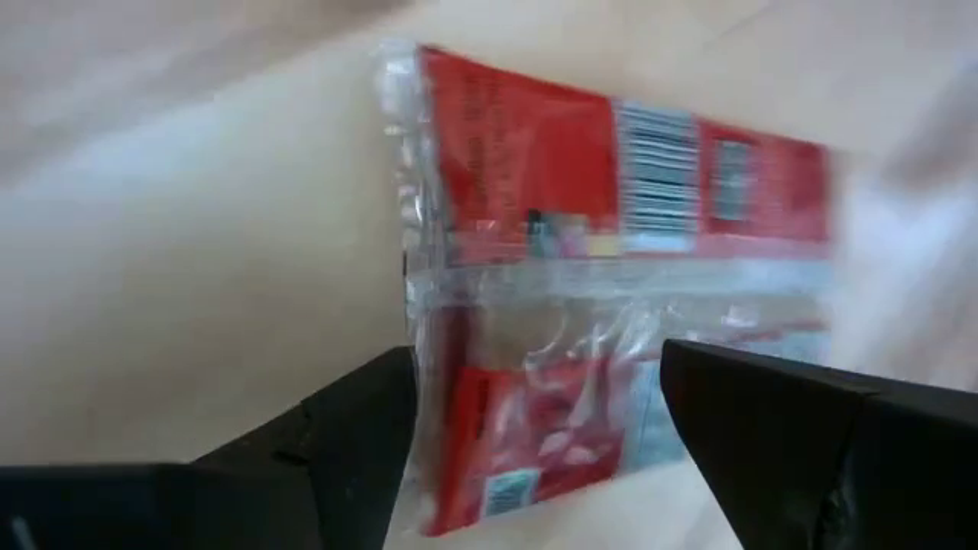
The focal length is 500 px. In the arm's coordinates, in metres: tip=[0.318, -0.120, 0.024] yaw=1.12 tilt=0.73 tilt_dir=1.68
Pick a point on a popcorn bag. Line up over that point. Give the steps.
Popcorn bag: at (616, 222)
Where the gripper would land: (517, 363)
Offset right in the picture: about 0.030 m
Offset up in the picture: about 0.035 m
Picture right, in the arm's axes = (cos(yaw), sin(yaw)) = (cos(1.12), sin(1.12)) = (0.436, 0.900)
Picture up, in the arm's axes = (-sin(yaw), cos(yaw)) = (-0.900, 0.436)
Move = offset right * picture right + offset up * picture up = 0.030 * (0.436, 0.900) + 0.035 * (-0.900, 0.436) = (-0.018, 0.042) m
Goal = tip + move = (0.318, -0.120) + (-0.018, 0.042) = (0.300, -0.078) m
Distance to move = sqrt((-0.018)^2 + 0.042^2) = 0.046 m
Lined up before the move (within 0.02 m)? 0.046 >= 0.02, so no
